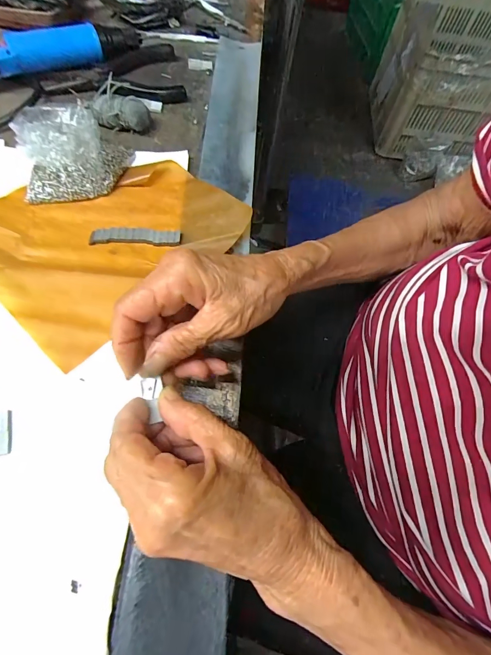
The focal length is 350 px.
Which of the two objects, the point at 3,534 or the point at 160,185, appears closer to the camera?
the point at 3,534

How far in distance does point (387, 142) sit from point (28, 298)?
1497 millimetres

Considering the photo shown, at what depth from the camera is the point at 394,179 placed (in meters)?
1.369

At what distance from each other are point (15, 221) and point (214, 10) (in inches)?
16.68

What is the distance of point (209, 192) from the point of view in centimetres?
30.8

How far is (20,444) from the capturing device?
8.68 inches

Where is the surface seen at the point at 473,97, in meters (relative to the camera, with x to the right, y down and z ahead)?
(0.760, -0.767, 1.156)

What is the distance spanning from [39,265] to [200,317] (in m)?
0.166

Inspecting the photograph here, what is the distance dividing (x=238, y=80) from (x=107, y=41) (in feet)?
0.505

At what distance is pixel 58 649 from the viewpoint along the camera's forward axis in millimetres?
178

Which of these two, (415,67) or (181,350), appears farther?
(415,67)

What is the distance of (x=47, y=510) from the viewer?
0.207 meters

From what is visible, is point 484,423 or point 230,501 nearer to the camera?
point 230,501

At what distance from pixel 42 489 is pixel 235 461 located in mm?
132

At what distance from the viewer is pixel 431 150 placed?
4.336 feet

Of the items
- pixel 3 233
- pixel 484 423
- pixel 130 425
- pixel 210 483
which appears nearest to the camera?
pixel 210 483

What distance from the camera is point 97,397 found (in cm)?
23.3

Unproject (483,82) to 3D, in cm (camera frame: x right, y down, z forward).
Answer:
(76.1, -78.4, 110.9)

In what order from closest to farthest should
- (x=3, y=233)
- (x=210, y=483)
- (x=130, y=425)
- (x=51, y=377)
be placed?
(x=210, y=483) < (x=130, y=425) < (x=51, y=377) < (x=3, y=233)

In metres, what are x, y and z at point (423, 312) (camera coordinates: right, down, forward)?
(0.123, -0.010, 0.238)

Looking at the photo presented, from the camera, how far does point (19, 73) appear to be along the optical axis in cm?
36.8

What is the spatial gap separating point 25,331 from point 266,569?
0.214 m

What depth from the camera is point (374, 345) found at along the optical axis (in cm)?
28.0
